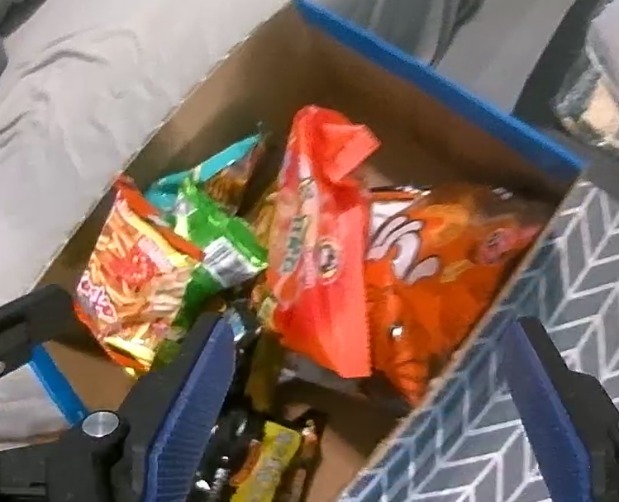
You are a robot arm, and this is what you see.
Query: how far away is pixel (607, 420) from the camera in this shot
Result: roughly 3.2 inches
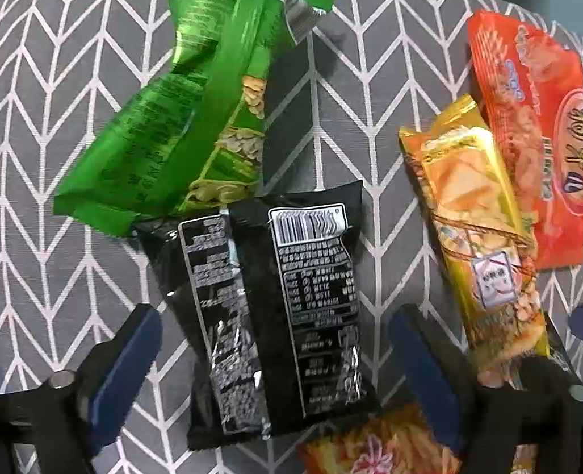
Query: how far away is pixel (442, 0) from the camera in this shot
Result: roughly 6.6 inches
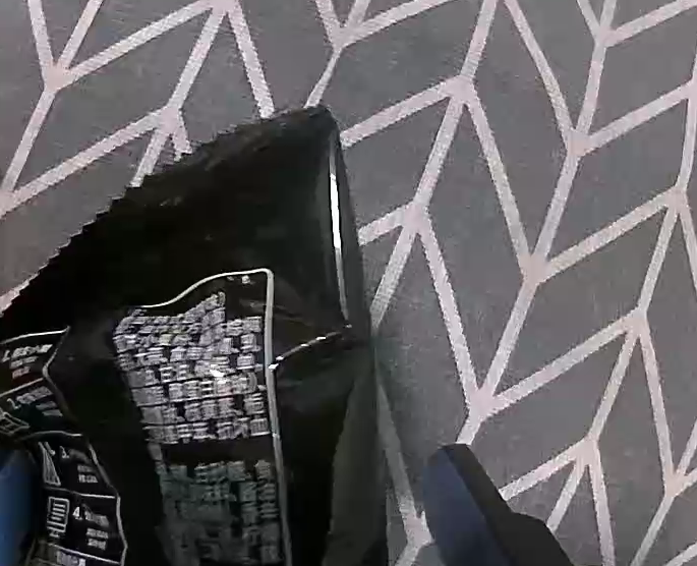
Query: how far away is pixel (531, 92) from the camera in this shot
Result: roughly 4.2 inches
